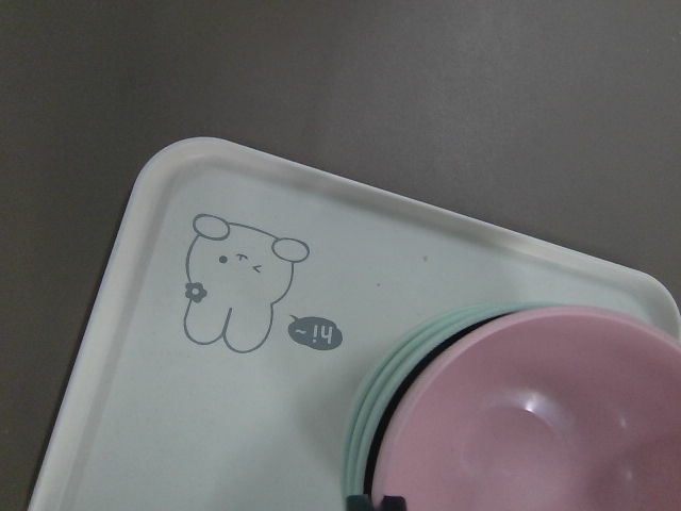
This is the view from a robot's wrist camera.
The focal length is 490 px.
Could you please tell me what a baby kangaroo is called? A joey
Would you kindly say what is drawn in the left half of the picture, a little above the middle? A winking cartoon animal
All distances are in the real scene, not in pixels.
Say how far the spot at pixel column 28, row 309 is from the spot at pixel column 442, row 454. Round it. about 20 cm
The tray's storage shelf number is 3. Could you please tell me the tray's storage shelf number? The tray's storage shelf number is 3.
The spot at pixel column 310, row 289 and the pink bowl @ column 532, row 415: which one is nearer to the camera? the pink bowl @ column 532, row 415
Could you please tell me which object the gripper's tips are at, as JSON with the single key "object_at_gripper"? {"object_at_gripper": "rim of the pink bowl"}
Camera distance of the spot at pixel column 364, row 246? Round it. about 26 cm
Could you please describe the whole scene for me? A white tray with rounded corners rests on a plain grey surface. It has a grey cartoon animal and a speech bubble saying "hi~" printed on it. At the lower right, a pink bowl sits in a stack above pale green rims, with a dark one between.
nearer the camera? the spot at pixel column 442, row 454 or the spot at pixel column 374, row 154 the spot at pixel column 442, row 454
